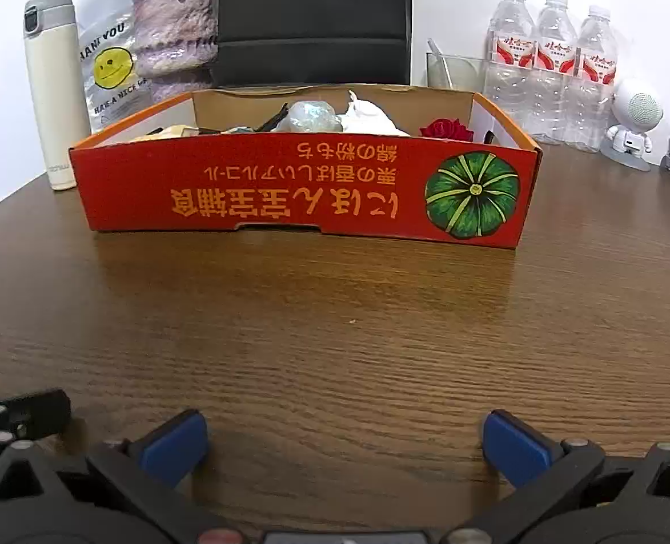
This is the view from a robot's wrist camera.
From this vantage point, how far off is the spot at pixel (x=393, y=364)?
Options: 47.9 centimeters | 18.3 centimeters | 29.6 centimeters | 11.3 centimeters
18.3 centimeters

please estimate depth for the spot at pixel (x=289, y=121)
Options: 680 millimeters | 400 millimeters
400 millimeters

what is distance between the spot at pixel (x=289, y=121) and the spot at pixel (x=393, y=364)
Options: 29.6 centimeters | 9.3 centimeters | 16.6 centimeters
29.6 centimeters

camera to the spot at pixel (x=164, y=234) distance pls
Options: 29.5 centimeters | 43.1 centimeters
29.5 centimeters

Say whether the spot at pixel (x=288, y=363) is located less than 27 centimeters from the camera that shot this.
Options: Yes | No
Yes

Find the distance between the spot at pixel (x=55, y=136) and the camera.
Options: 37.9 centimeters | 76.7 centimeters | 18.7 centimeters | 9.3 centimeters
37.9 centimeters

